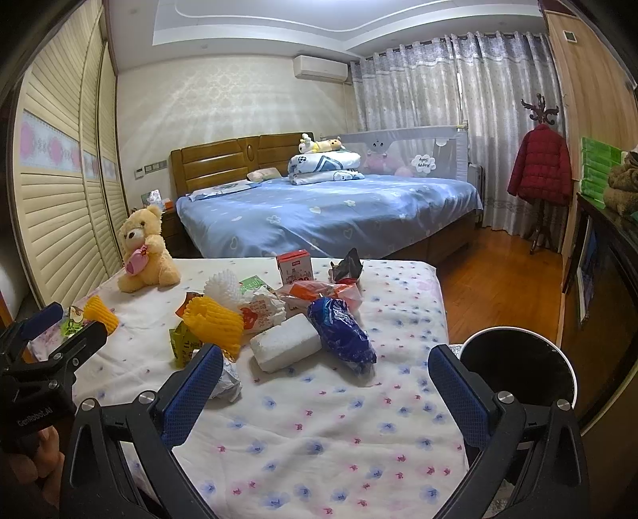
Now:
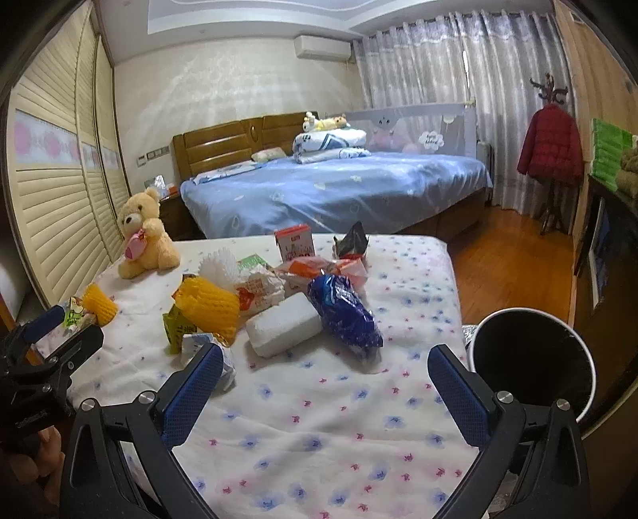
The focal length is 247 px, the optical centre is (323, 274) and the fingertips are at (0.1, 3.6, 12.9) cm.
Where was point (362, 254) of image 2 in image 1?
[357, 278]
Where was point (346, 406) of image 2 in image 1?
[344, 414]
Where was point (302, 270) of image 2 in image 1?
[302, 293]
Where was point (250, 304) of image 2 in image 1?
[254, 323]
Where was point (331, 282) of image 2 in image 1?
[330, 305]
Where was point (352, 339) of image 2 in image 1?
[349, 356]
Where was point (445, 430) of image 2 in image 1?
[434, 434]
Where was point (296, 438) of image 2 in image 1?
[299, 443]
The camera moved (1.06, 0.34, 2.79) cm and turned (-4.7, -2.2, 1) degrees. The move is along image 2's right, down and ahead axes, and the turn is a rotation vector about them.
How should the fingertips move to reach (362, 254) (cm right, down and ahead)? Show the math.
Same point in image 1: (357, 278)
Lens distortion: small
Without the rotation = (357, 278) rotated by (4.7, 2.2, -1) degrees = (367, 257)
Disparity in x = 367 − 362 = 5 px, too small to triangulate
Depth by eye ≈ 35.5 cm
Right of the camera ≈ 5.7 cm
Down from the camera ≈ -3.0 cm
From the fingertips = (right, down, depth) − fingertips = (5.7, -3.0, 35.5) − (0.1, 3.6, 12.9) = (5.6, -6.6, 22.6) cm
Between the fingers? no
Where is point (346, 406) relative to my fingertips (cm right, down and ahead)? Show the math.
Same point in image 1: (344, 414)
Lens distortion: too large to triangulate
Depth by eye ≈ 19.0 cm
Right of the camera ≈ 2.0 cm
Down from the camera ≈ 11.3 cm
From the fingertips = (right, down, depth) − fingertips = (2.0, 11.3, 19.0) − (0.1, 3.6, 12.9) = (1.9, 7.7, 6.1) cm
Between the fingers? no
